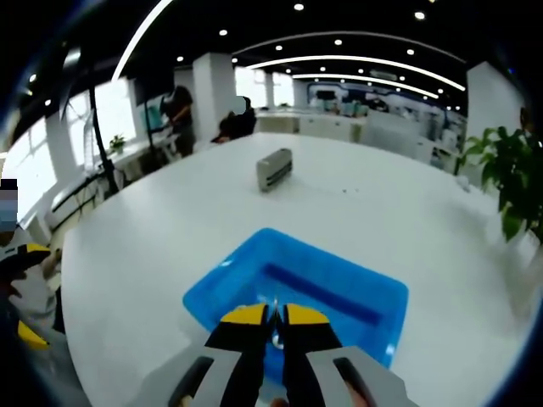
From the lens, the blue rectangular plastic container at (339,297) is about 171 mm away.
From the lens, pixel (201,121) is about 3073 mm away.
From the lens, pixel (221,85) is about 2763 mm away.
